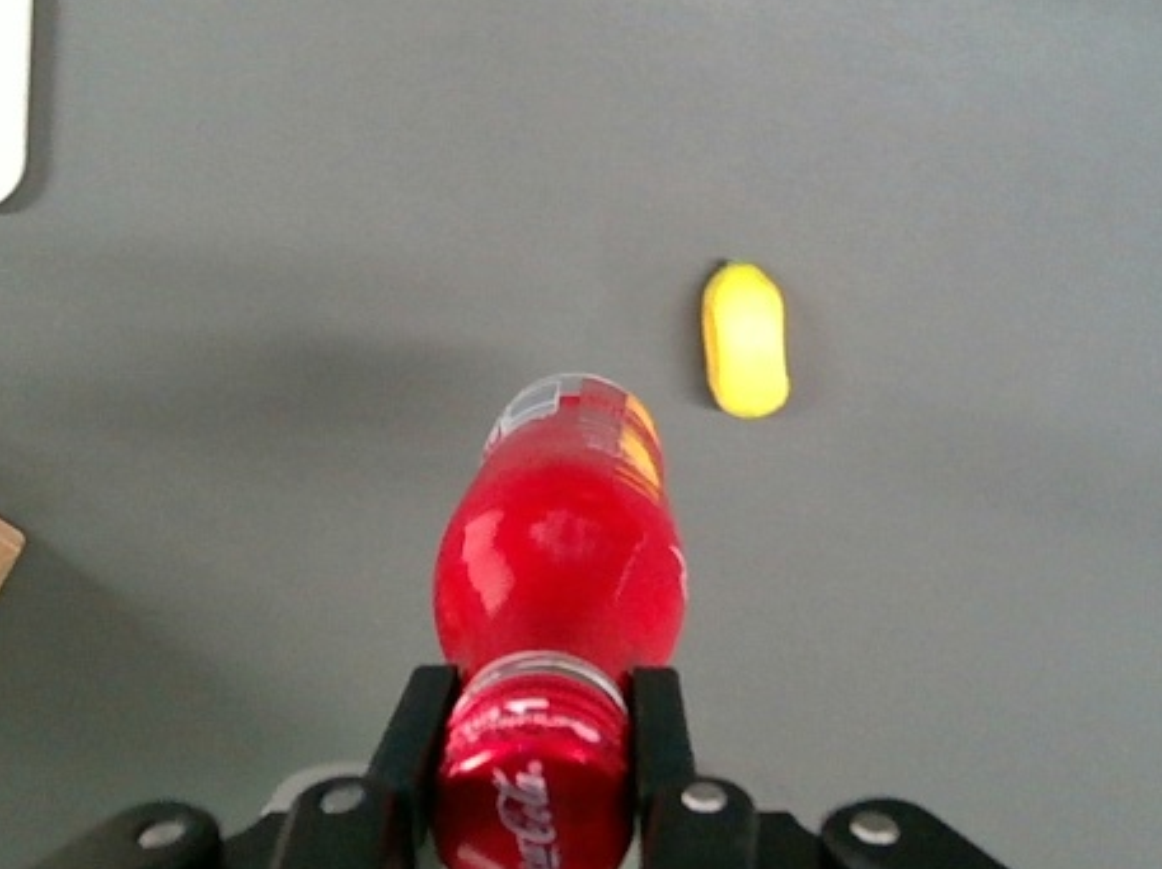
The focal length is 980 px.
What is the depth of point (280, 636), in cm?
63.1
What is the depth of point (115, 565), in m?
0.612
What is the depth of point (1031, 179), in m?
0.541
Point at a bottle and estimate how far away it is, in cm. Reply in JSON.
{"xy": [563, 562], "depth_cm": 17.0}
